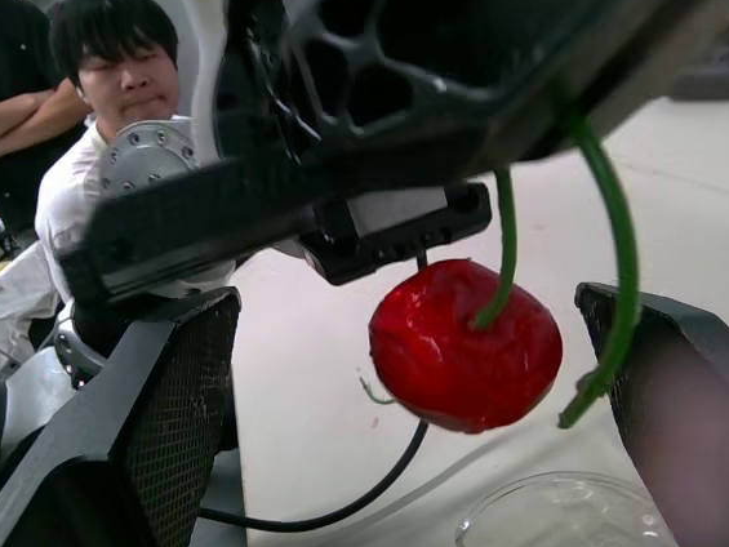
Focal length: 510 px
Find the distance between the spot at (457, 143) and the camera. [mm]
That's 71 mm.
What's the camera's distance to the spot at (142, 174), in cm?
Depth: 20.5 cm.
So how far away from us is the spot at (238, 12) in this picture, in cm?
The camera is 10.6 cm from the spot at (238, 12).
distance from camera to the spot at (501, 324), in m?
Around 0.076 m.
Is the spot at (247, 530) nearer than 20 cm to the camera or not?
no
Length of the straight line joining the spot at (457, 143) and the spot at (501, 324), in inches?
I get 1.1 in.
